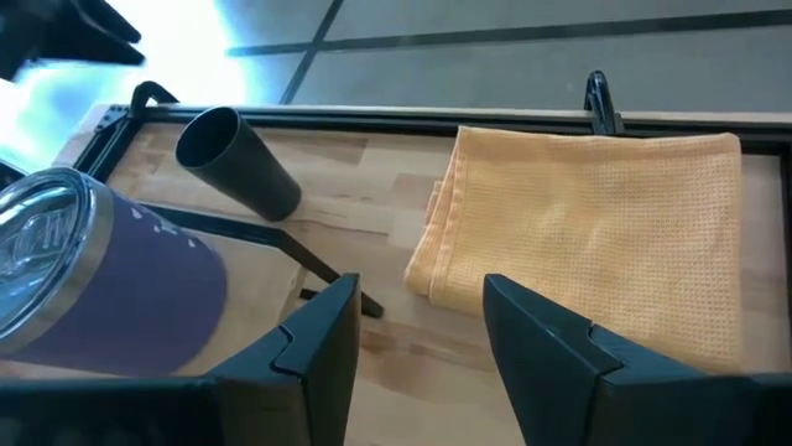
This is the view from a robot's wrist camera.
Q1. How far would the fingers have to move in a straight line to touch the purple mug? I need it in cm. Return JSON.
A1. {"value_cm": 18.0}

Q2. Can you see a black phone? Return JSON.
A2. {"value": false}

